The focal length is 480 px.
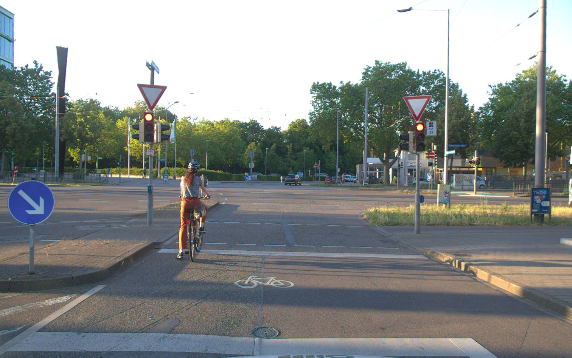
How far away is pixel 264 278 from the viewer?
7551 millimetres

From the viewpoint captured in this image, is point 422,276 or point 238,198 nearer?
point 422,276

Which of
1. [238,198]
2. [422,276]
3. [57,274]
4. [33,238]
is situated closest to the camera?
[57,274]

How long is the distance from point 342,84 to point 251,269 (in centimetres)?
6201

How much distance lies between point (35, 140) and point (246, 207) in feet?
189

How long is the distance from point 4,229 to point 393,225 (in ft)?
39.0

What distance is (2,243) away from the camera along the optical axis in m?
10.9

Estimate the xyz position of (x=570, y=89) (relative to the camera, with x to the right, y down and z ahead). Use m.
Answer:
(39.31, -11.50, 67.53)

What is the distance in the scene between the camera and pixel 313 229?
1446 centimetres

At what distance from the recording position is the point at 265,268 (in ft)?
27.1

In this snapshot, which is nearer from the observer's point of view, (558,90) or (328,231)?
(328,231)

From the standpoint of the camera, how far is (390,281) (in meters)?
7.49

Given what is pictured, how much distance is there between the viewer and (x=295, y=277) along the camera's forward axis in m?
7.72

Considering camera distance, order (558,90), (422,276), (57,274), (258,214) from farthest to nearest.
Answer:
1. (558,90)
2. (258,214)
3. (422,276)
4. (57,274)

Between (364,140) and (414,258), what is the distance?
62130mm

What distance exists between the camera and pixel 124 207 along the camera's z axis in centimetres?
2140

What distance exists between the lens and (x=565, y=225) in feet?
53.1

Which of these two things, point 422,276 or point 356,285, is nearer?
point 356,285

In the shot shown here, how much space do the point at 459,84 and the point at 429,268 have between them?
185ft

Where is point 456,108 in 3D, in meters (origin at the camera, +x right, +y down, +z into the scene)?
(20.38, -7.96, 59.18)

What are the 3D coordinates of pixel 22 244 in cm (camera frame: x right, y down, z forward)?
(-606, 147, 1088)

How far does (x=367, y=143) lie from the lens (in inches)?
2379

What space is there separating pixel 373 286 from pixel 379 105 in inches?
2486
